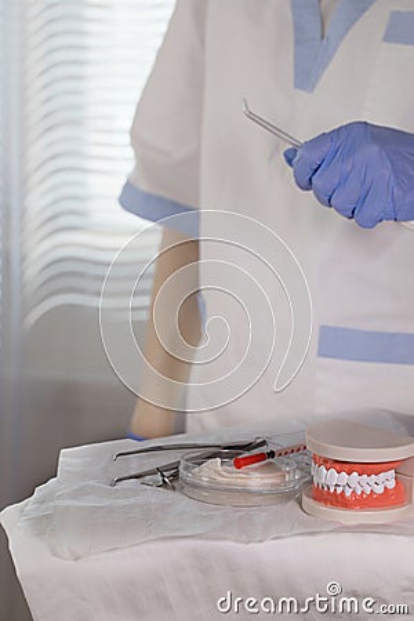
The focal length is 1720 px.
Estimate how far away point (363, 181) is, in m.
1.332
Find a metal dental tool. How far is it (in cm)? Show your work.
Position in the image: (195, 446)
Edge pixels: (113, 456), (265, 442)
Apparent size = sqrt((265 - 113)^2 + (456 - 442)^2) = 153 px
Real size ≈ 11.2 cm
Distance = focal length * real size / apparent size = 1720 * 11.2 / 153 = 125.9 cm
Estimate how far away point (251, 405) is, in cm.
152.1
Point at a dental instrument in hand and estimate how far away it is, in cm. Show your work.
Position in the image: (271, 127)
Edge pixels: (243, 108), (300, 146)
Apparent size = sqrt((300 - 243)^2 + (146 - 108)^2) = 69 px
Real size ≈ 5.3 cm
Distance = focal length * real size / apparent size = 1720 * 5.3 / 69 = 132.1 cm
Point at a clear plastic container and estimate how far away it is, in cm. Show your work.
Position in the image: (244, 479)
Edge pixels: (180, 479), (309, 476)
Apparent size = sqrt((309 - 180)^2 + (479 - 476)^2) = 129 px
Real size ≈ 9.0 cm
Distance = focal length * real size / apparent size = 1720 * 9.0 / 129 = 120.0 cm
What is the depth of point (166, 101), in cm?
165.6
